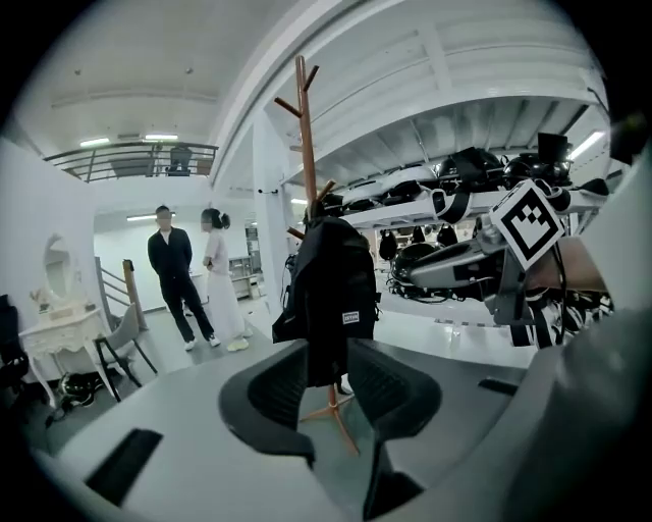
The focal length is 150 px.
Q: What's the distance from my viewpoint to the rack at <304, 134>?
(1) 15 inches
(2) 26 inches
A: 1
Q: Tell me if point <351, 201> is beyond 70 inches from the camera.
(1) No
(2) Yes
A: 1
Q: How much distance separates the camera from point <261, 166>?
(1) 12 inches
(2) 23 inches
(3) 6 inches
(4) 43 inches
A: 4
Q: how far between the rack at <304, 134> and point <211, 330>
(1) 85 inches
(2) 161 inches
A: 1
